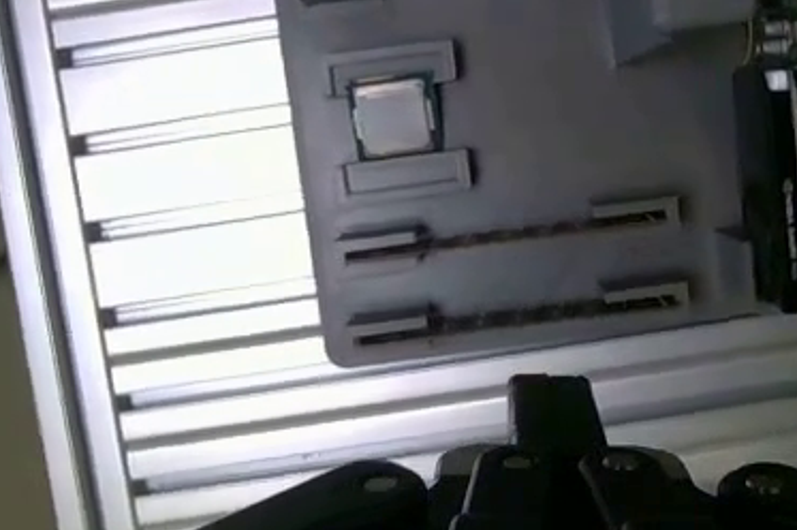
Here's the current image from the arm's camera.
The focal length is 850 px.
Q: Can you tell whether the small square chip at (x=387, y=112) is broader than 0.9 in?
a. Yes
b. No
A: a.
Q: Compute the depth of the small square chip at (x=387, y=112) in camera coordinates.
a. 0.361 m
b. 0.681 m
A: a.
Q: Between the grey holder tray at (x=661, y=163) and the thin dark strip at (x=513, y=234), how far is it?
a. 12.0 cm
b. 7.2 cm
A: b.
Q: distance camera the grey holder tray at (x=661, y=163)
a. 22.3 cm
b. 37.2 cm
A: b.
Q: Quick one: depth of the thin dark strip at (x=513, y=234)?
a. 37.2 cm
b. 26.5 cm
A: a.
